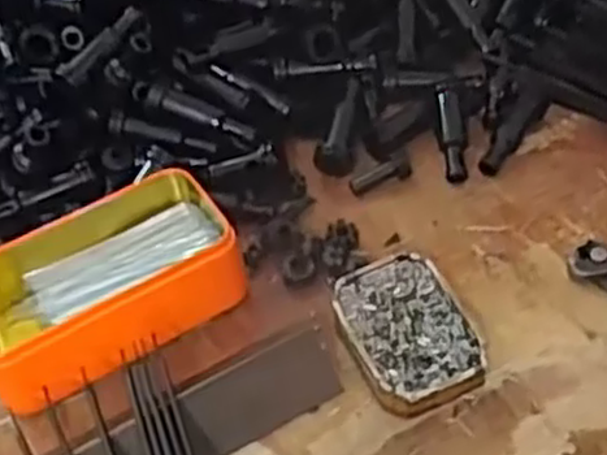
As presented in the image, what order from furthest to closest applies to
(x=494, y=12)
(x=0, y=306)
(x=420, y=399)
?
1. (x=494, y=12)
2. (x=0, y=306)
3. (x=420, y=399)

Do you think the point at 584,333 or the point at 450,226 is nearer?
the point at 584,333

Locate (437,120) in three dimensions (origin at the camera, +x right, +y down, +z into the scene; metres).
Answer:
(0.084, -0.067, 0.585)

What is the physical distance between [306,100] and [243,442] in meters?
0.240

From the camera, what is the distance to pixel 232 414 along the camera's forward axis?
467 millimetres

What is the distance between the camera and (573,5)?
2.083 feet

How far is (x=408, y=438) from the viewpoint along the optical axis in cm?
46.0

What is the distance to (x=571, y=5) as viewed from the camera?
63.1 centimetres

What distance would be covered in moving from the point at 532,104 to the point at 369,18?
137 millimetres

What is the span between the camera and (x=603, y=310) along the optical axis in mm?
494

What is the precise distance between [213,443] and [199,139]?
7.74 inches

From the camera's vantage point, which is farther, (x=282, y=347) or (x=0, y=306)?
(x=0, y=306)

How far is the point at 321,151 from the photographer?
57.7cm

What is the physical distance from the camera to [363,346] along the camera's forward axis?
0.474 m

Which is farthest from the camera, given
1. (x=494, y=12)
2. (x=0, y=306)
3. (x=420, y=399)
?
(x=494, y=12)

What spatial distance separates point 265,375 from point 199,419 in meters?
0.040

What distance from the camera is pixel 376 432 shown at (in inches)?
18.23

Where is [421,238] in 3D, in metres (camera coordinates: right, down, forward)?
(0.070, 0.007, 0.546)

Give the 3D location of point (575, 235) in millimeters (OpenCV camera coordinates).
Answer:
(157, 5, 530)

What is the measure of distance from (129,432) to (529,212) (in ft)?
0.852

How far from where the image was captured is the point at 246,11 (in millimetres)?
618

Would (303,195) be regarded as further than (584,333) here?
Yes
